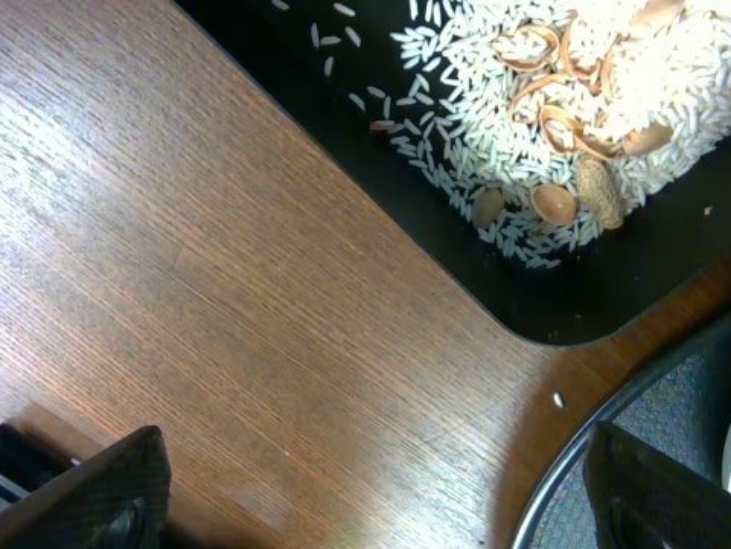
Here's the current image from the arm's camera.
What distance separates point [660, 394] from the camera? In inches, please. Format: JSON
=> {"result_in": 7}
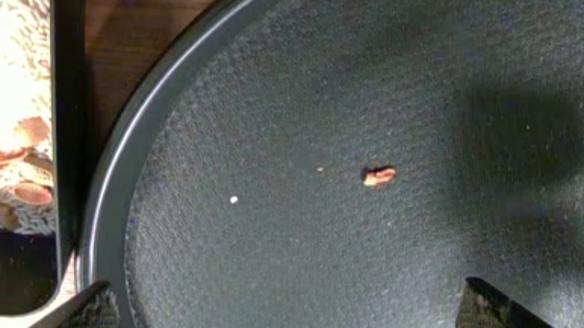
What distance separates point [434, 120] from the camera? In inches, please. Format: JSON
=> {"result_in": 8}
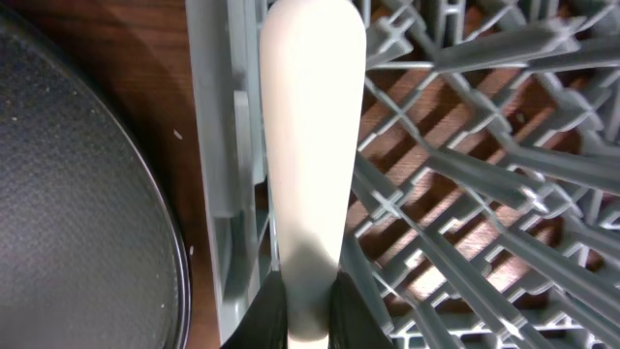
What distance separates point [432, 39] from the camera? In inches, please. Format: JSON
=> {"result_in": 7}
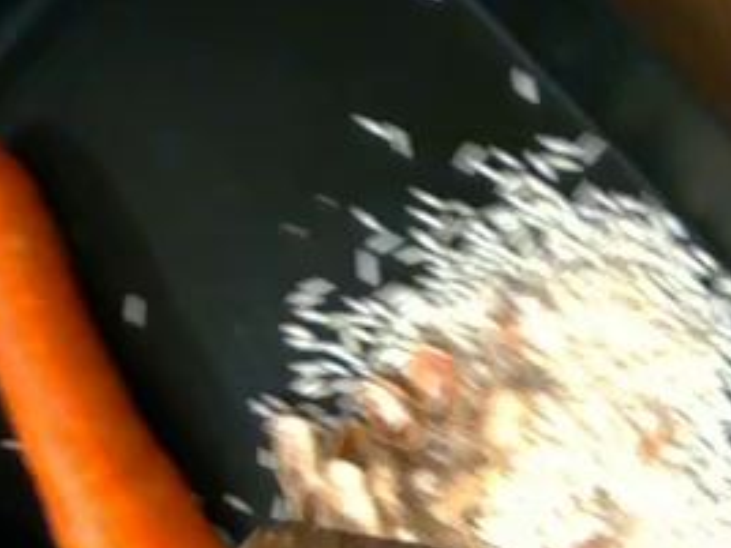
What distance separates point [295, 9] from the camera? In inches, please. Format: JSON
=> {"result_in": 8}
